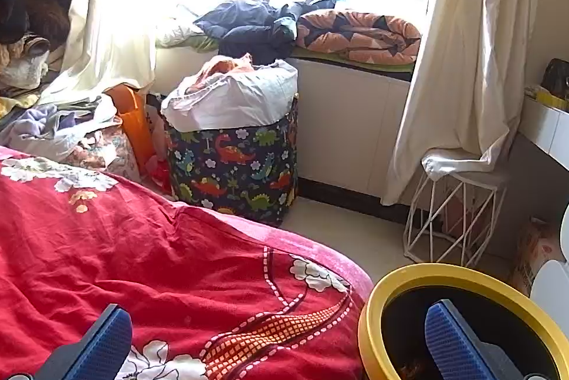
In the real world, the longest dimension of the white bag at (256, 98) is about 0.510 meters.
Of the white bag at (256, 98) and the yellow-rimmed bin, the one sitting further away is the white bag.
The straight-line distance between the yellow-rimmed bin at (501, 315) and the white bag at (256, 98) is 1.020 meters.
